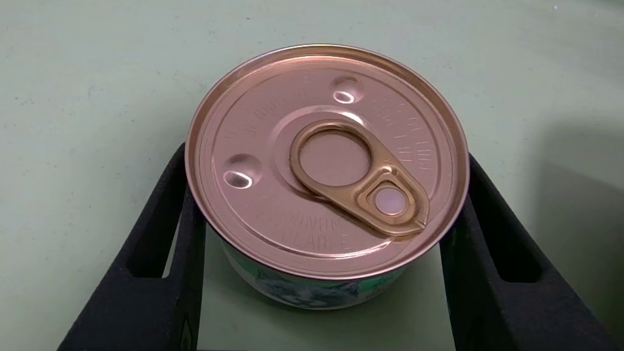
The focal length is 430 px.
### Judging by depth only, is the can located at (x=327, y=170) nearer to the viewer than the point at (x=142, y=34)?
yes

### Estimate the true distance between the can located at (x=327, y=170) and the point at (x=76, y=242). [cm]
about 8.4 cm

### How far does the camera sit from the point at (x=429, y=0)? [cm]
about 17.7 cm

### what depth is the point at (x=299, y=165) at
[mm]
about 99 mm

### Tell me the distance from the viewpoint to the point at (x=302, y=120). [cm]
about 10.6 cm

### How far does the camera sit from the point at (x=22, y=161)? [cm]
about 13.6 cm

